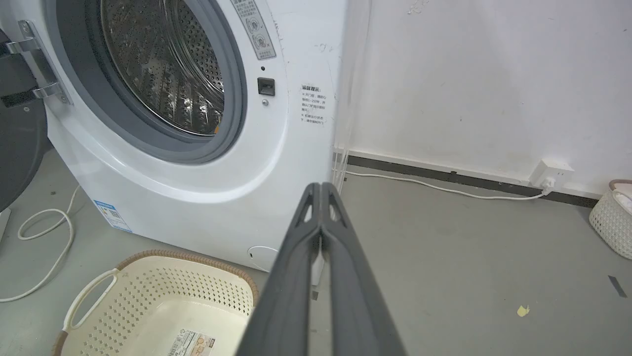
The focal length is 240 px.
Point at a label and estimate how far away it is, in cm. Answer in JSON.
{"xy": [194, 344], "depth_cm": 49.1}
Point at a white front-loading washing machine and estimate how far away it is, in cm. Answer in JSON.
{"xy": [141, 114], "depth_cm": 50.2}
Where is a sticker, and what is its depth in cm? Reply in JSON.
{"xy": [257, 26], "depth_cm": 27.9}
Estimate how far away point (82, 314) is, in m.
0.526
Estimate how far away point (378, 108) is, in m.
0.823
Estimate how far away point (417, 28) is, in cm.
67.0
